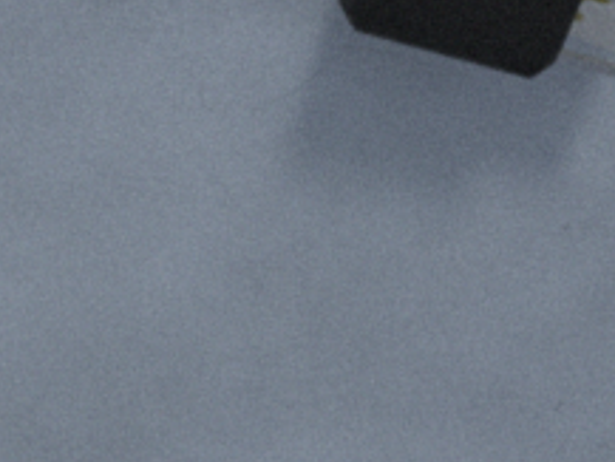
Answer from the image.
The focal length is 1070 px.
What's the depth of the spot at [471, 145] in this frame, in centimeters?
20.8 centimeters
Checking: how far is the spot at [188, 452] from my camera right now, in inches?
9.0 inches
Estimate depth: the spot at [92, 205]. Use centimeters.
20.2 centimeters
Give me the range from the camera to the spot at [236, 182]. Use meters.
0.205 meters
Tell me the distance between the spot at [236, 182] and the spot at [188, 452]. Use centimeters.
6.2 centimeters
